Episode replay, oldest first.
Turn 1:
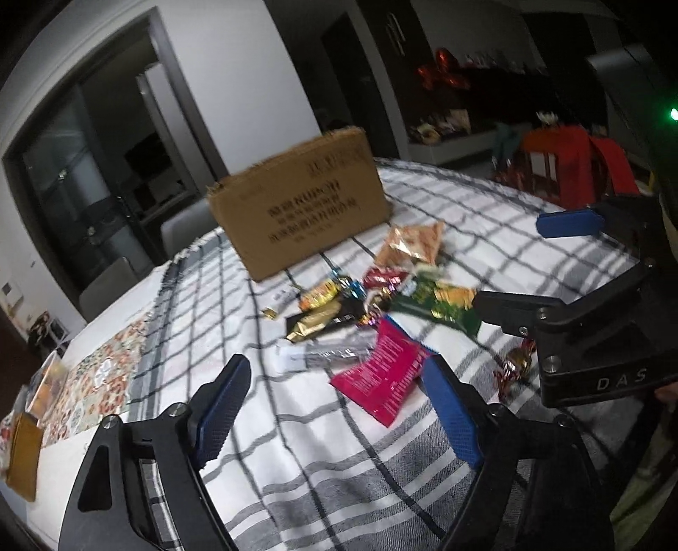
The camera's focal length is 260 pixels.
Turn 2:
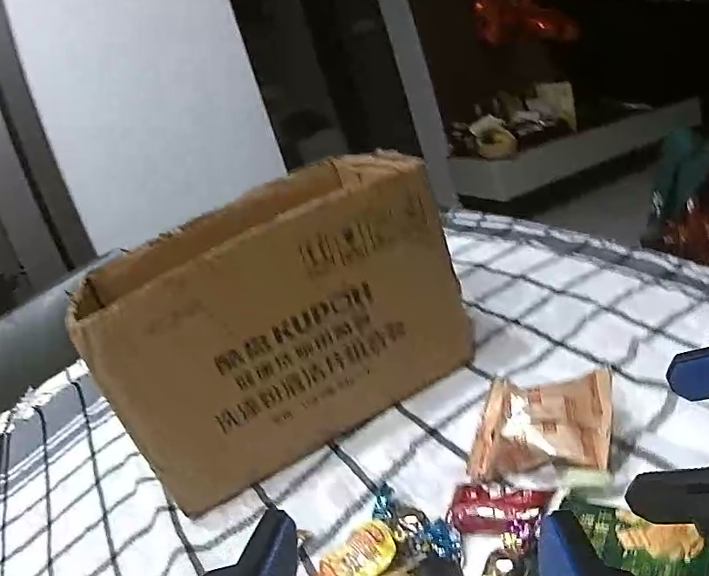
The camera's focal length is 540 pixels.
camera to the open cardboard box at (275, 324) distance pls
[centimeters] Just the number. 31.2
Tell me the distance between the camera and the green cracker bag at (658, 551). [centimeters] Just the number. 18.7
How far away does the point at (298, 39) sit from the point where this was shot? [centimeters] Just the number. 349.0
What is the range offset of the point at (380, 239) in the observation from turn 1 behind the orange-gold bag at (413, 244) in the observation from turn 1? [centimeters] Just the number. 9.3
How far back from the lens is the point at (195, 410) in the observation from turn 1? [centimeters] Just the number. 7.0
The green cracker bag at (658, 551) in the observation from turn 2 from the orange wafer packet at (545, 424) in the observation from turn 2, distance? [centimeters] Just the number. 8.9
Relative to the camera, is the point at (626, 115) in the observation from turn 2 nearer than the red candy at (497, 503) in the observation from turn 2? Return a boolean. false
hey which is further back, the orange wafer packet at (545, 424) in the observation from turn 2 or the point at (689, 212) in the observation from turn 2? point at (689, 212) in the observation from turn 2
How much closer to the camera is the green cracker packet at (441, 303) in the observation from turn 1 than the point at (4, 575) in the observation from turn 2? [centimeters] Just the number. 9.8
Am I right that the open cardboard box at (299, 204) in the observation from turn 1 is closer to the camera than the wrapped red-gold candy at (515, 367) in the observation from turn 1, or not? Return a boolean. false
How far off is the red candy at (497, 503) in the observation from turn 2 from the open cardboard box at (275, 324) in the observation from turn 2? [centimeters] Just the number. 16.0
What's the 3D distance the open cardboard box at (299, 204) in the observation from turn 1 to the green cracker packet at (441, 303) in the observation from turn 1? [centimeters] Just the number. 22.5
